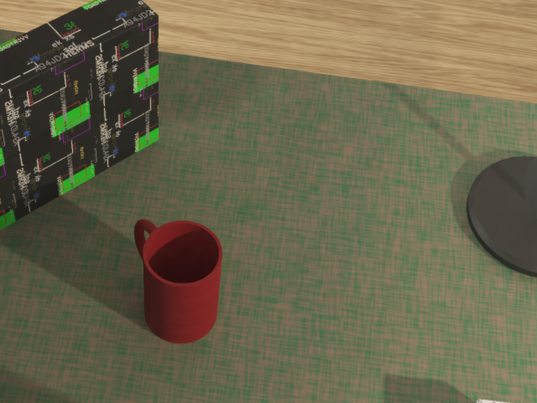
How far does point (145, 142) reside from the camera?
111.0 centimetres

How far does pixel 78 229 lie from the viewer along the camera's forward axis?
1046mm

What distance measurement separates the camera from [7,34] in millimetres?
1200

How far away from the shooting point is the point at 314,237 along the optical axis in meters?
1.066

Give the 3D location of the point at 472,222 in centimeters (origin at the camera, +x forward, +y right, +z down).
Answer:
(107.8, 21.2, 2.1)

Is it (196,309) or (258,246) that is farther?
(258,246)

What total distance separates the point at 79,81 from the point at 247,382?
320 mm

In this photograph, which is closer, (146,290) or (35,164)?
(146,290)

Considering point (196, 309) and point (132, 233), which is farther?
point (132, 233)

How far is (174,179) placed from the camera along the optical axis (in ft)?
3.592

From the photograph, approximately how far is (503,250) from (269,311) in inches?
9.76

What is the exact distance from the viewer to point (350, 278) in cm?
103.9

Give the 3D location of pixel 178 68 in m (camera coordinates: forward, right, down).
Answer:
(1.191, -0.103, -0.153)

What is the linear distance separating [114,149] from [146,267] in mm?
212

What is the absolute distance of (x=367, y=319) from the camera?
39.86 inches

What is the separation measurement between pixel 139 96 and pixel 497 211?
1.276ft

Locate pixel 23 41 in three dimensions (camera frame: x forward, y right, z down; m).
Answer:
(0.942, -0.223, -0.145)

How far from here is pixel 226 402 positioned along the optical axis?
37.29 inches

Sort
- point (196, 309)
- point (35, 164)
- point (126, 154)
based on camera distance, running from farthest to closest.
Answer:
1. point (126, 154)
2. point (35, 164)
3. point (196, 309)

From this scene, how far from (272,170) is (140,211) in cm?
15.0

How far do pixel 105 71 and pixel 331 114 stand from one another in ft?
0.962

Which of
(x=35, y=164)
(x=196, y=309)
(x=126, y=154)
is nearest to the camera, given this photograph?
(x=196, y=309)

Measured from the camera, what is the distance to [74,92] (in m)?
0.971
